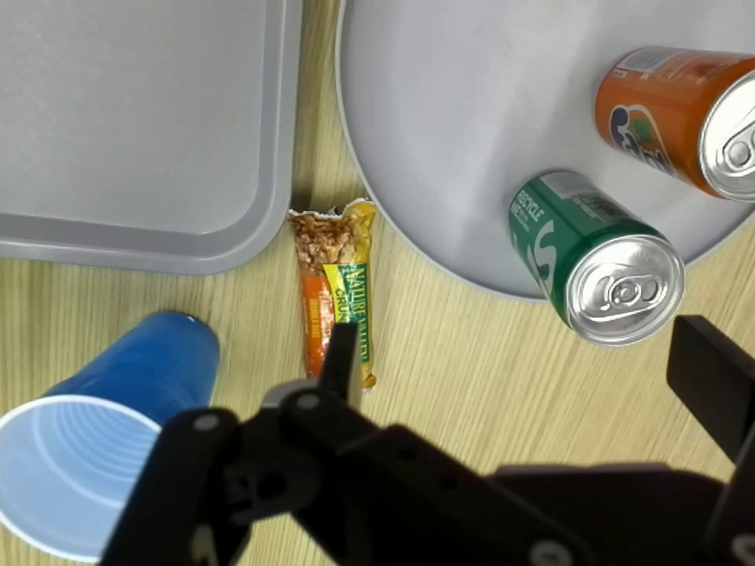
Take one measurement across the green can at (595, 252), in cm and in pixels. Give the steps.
Actual size ~ 5.4 cm
Opposite edges: (554, 308), (626, 211)
Apparent size = sqrt((626 - 554)**2 + (308 - 211)**2) = 121 px
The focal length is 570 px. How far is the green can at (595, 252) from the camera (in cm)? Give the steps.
Depth = focal length * actual size / apparent size = 570 * 5.4 / 121 = 25.4 cm
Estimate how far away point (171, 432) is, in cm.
10.2
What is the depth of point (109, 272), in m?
0.341
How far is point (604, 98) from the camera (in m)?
0.301
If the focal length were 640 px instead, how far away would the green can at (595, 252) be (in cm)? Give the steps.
Depth = focal length * actual size / apparent size = 640 * 5.4 / 121 = 28.6 cm
